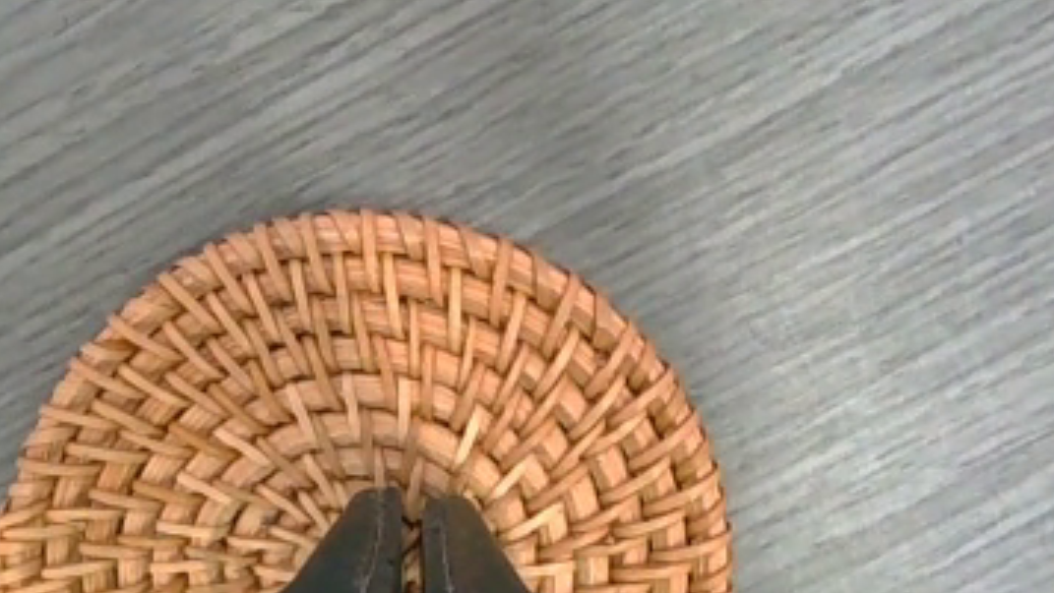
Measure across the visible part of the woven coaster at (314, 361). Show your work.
Real size ≈ 9.0 cm
Edges: (23, 460), (708, 449)
Size in pixels = sqrt((708 - 23)^2 + (460 - 449)^2) = 685 px
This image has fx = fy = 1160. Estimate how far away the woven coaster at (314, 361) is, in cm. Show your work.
Depth = focal length * real size / size in pixels = 1160 * 9.0 / 685 = 15.2 cm
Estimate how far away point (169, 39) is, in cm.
15.2
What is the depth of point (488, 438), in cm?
15.1
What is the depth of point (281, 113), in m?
0.153
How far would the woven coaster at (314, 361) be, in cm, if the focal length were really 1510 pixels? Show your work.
Depth = focal length * real size / size in pixels = 1510 * 9.0 / 685 = 19.8 cm
